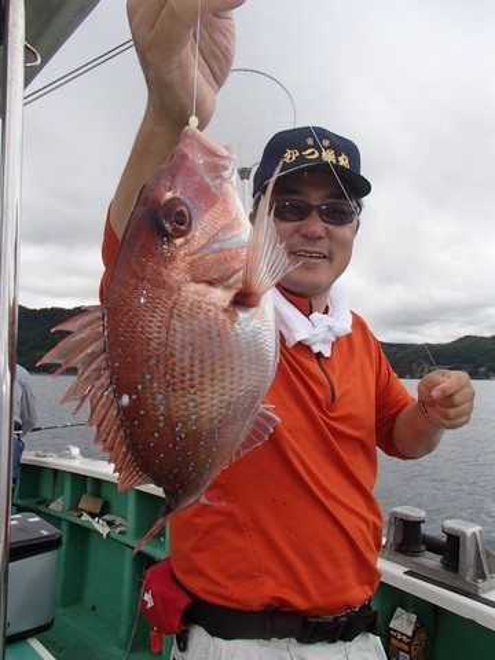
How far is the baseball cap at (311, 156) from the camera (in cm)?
86.0
